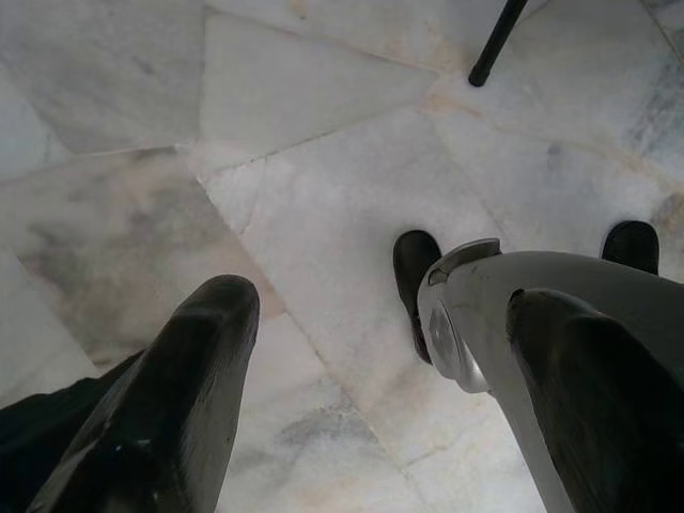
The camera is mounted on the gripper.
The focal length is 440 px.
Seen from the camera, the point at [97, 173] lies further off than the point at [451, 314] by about 377 millimetres.
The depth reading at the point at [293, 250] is 641 millimetres.
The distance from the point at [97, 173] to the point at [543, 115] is 652 millimetres.
